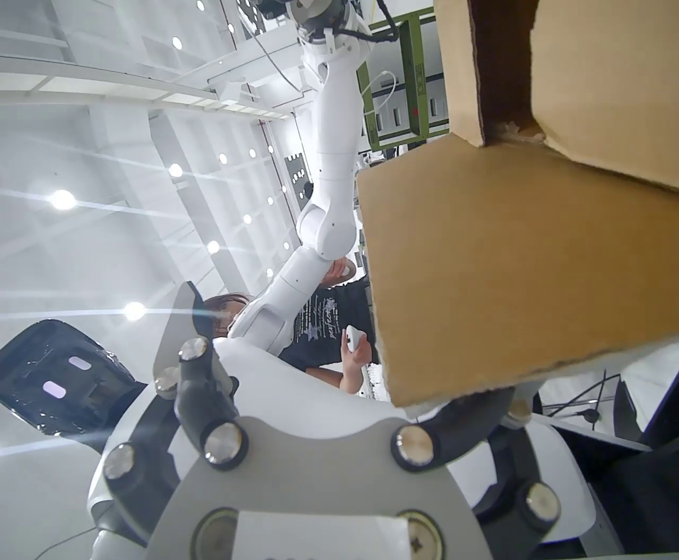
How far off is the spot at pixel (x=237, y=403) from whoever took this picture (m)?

0.33m

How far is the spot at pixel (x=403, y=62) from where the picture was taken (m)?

1.39m

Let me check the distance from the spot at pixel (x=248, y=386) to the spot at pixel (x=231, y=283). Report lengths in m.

7.14m

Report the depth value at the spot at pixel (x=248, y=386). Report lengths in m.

0.35m

